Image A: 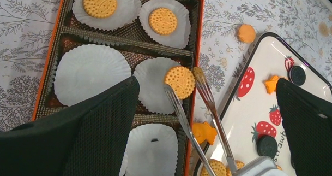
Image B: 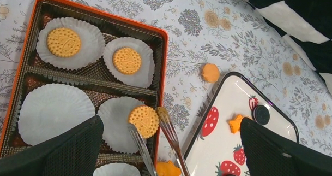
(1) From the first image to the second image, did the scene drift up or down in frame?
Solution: Down
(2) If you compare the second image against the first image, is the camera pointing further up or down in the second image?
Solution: Up
